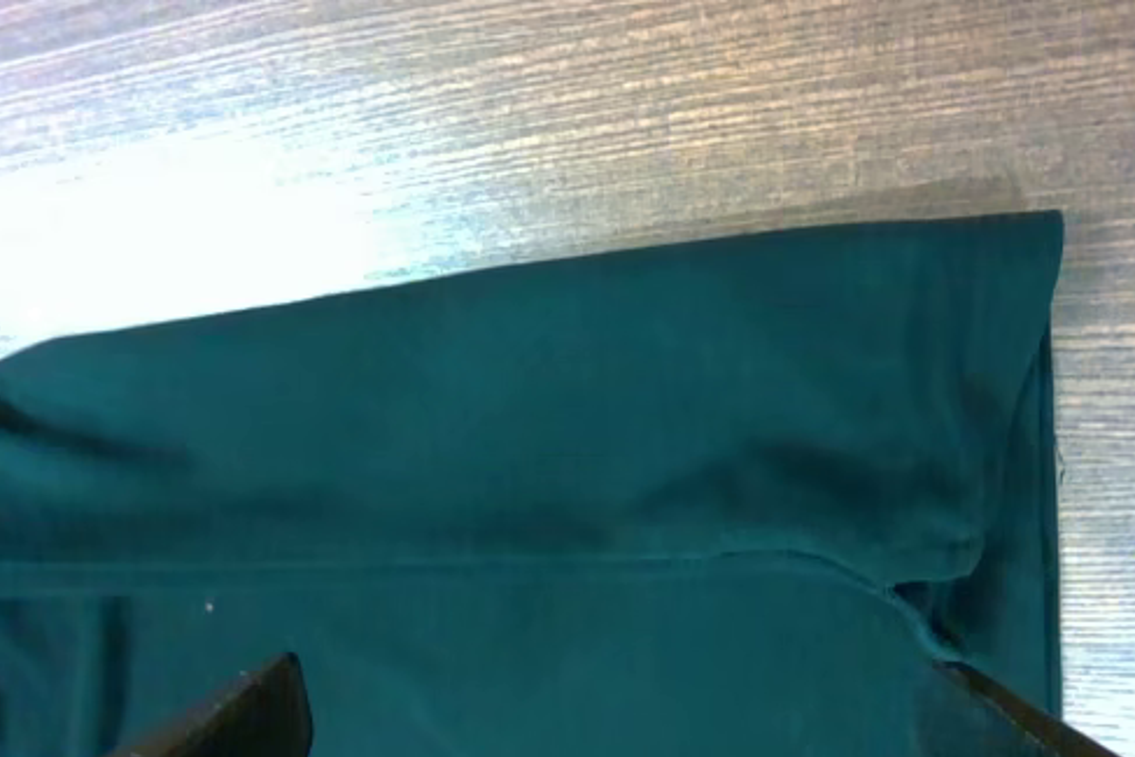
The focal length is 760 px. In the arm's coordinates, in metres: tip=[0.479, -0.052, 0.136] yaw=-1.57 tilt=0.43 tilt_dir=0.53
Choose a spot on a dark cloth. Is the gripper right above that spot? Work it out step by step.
Dark cloth: at (616, 499)
Spot straight below the gripper: (732, 502)
Error right in the picture ≈ -0.037 m
Error up in the picture ≈ -0.001 m
Picture right, in the arm's axes = (cos(yaw), sin(yaw)) = (cos(-1.57), sin(-1.57)) = (0.001, -1.000)
Picture up, in the arm's axes = (-sin(yaw), cos(yaw)) = (1.000, 0.001)
Move = error right × picture right + error up × picture up = -0.037 × (0.001, -1.000) + (-0.001) × (1.000, 0.001) = (-0.001, 0.037) m
New position = tip + move = (0.479, -0.052) + (-0.001, 0.037) = (0.478, -0.015) m
Length of the move = √((-0.001)² + 0.037²) = 0.037 m
Lined up (within 0.02 m)? 0.037 ≥ 0.02, so no
